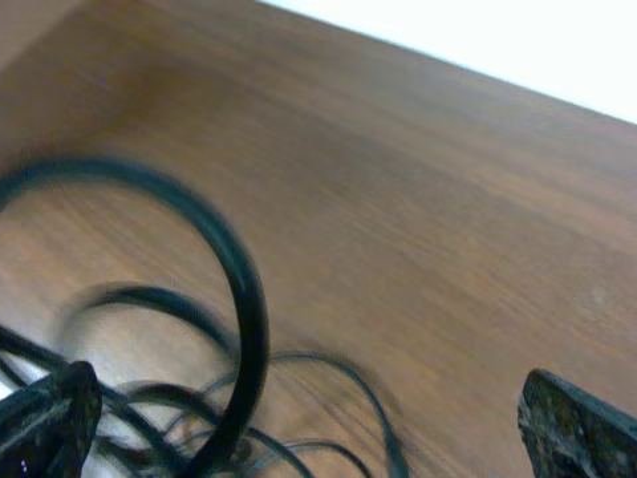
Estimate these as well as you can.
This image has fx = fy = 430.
[request] Tell which is farther away: the point at (x=471, y=118) or the point at (x=461, y=303).
[A] the point at (x=471, y=118) [B] the point at (x=461, y=303)
[reply] A
[request] what depth is the point at (x=17, y=318) at
[A] 0.48 m [B] 0.11 m [C] 0.23 m
[reply] A
[request] When you look at this picture and think about how far things are from the camera, which would you say is nearer, the point at (x=203, y=114) or the point at (x=524, y=227)?
[A] the point at (x=203, y=114) [B] the point at (x=524, y=227)
[reply] B
[request] Compute the depth of the point at (x=85, y=149) in camera coordinates.
[A] 0.31 m [B] 2.14 m [C] 0.59 m [D] 1.12 m
[reply] C
[request] What's the camera's distance to the point at (x=283, y=368)?
[A] 0.04 m [B] 0.40 m [C] 0.18 m [D] 0.08 m
[reply] B
[request] How far from the point at (x=85, y=149) is the point at (x=461, y=303)?
[A] 0.89 m [B] 2.62 m [C] 0.52 m [D] 1.53 m
[reply] C
